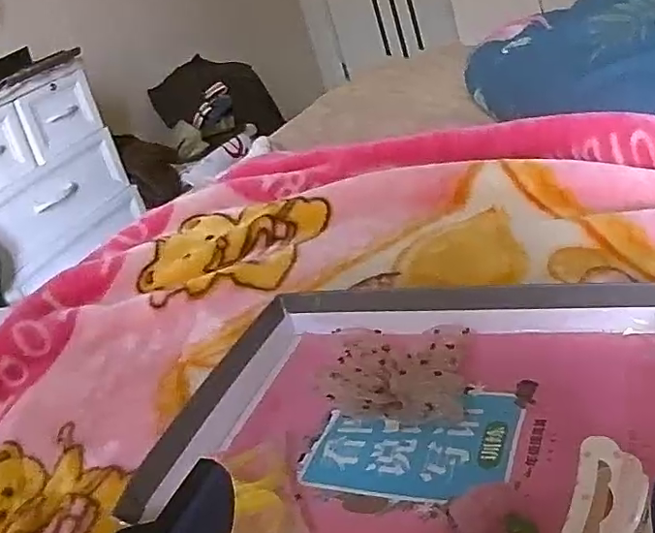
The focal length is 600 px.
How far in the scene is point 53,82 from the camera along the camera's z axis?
1.469 m

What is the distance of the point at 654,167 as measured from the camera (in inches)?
19.36

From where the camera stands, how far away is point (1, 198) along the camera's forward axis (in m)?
1.328

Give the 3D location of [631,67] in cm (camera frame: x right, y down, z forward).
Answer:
(30.6, -21.6, 53.9)

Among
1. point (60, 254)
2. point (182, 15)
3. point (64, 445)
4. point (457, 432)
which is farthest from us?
point (182, 15)

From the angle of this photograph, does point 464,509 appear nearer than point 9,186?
Yes

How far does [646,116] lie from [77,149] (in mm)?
1471

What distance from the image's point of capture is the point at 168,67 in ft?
7.889

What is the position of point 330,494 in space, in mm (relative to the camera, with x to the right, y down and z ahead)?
(-1, 129, 322)

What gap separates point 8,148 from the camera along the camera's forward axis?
134.9 centimetres

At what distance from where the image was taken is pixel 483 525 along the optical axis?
24.0 centimetres

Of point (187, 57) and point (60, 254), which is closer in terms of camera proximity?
point (60, 254)

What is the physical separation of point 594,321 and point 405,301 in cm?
13.5

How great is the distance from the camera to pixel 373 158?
74.9 centimetres

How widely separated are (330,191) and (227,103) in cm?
167.4

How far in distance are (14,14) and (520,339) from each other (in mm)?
1994

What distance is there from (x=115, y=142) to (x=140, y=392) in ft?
5.068

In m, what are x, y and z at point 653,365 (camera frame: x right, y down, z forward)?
(0.198, 0.059, 0.321)

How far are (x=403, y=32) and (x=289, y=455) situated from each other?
128.12 inches

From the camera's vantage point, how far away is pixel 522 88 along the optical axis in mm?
708

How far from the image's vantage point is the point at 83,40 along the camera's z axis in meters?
1.982

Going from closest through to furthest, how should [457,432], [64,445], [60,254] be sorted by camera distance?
[457,432]
[64,445]
[60,254]

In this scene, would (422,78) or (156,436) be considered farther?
(422,78)
